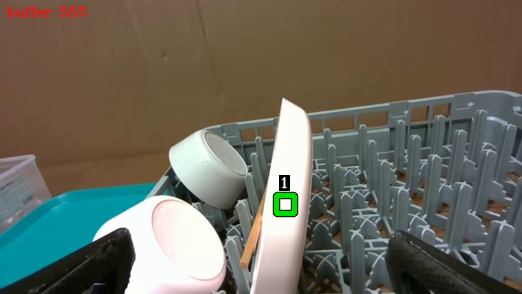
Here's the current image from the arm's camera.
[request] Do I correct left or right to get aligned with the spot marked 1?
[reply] The spot marked 1? right.
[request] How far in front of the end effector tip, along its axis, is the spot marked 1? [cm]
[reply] Around 3.5 cm to go.
